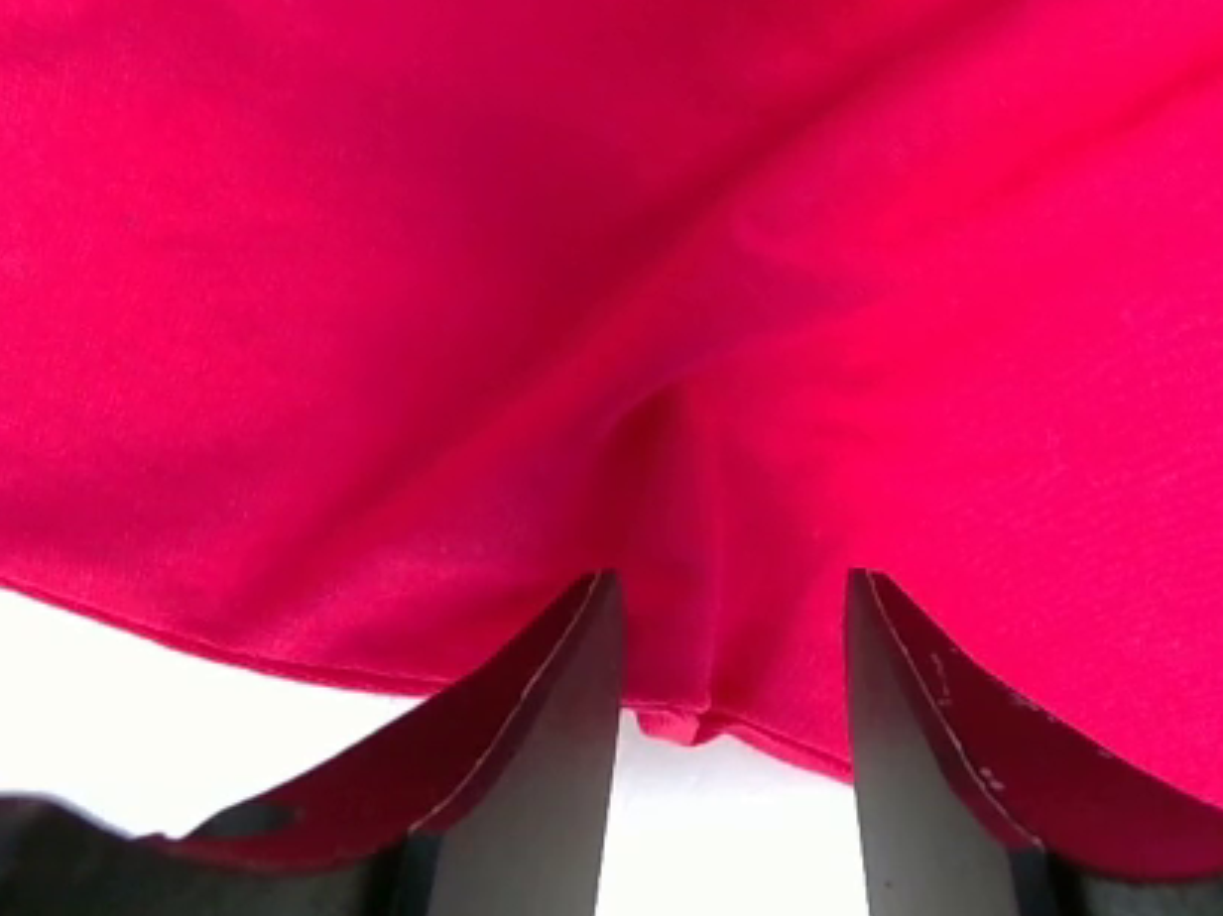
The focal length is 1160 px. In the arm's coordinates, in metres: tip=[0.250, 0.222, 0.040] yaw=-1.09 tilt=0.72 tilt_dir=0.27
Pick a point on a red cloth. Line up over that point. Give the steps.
Red cloth: pixel (388, 182)
Spot straight below the gripper: (707, 565)
Error right in the picture ~ -0.042 m
Error up in the picture ~ 0.053 m
Picture right, in the arm's axes = (cos(yaw), sin(yaw)) = (cos(-1.09), sin(-1.09)) = (0.462, -0.887)
Picture up, in the arm's axes = (-sin(yaw), cos(yaw)) = (0.887, 0.462)
Move = error right * picture right + error up * picture up = -0.042 * (0.462, -0.887) + 0.053 * (0.887, 0.462) = (0.028, 0.062) m
New position = tip + move = (0.250, 0.222) + (0.028, 0.062) = (0.278, 0.284) m
Distance to move = sqrt(0.028**2 + 0.062**2) = 0.068 m
Already lined up (within 0.02 m)? 0.068 >= 0.02, so no
